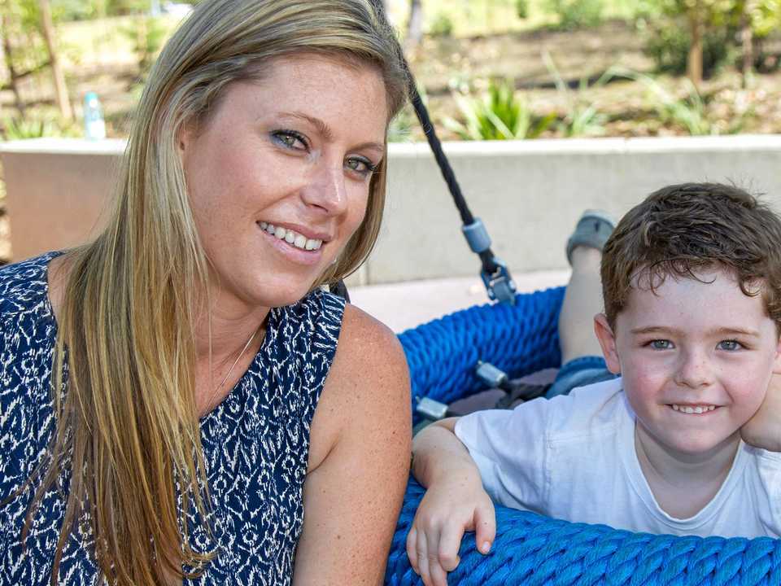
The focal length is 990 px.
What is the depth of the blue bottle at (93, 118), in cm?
434.4
